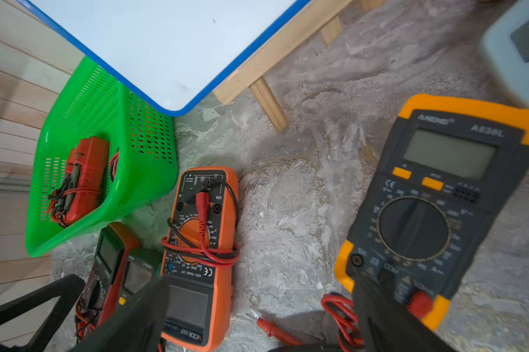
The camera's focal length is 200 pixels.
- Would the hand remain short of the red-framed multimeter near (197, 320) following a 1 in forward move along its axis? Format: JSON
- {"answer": true}
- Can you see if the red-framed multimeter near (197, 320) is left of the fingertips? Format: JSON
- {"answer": true}
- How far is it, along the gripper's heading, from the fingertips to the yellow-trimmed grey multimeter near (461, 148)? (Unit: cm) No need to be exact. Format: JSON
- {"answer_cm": 6}
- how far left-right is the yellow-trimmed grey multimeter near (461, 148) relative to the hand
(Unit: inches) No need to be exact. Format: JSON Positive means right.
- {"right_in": 5}
